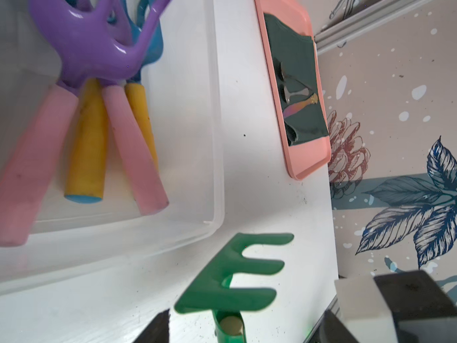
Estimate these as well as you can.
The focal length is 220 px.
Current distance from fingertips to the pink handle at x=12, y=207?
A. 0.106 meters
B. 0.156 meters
B
